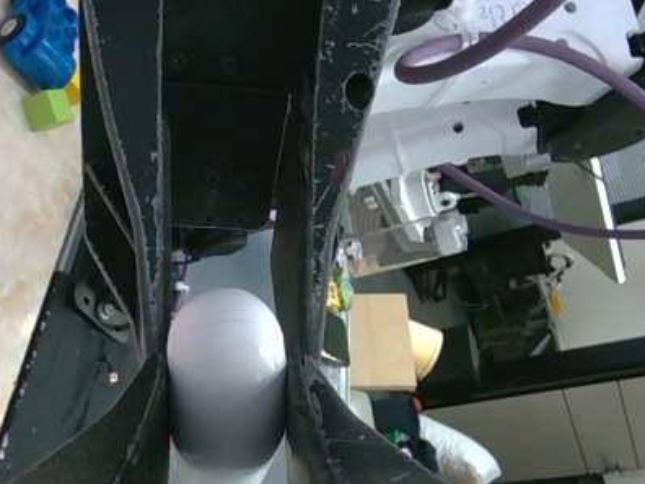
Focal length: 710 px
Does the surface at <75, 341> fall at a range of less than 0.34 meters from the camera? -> Nope
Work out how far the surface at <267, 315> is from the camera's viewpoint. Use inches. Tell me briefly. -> The surface at <267, 315> appears at a camera distance of 5.6 inches.
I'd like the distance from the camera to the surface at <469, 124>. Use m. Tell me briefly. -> The surface at <469, 124> appears at a camera distance of 0.475 meters.
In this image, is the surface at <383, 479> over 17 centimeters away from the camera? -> Nope
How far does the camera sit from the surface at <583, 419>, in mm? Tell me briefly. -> The camera is separated from the surface at <583, 419> by 4238 millimeters.
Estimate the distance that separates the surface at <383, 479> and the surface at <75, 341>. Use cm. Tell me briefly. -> The distance separating the surface at <383, 479> and the surface at <75, 341> is roughly 46.4 centimeters.
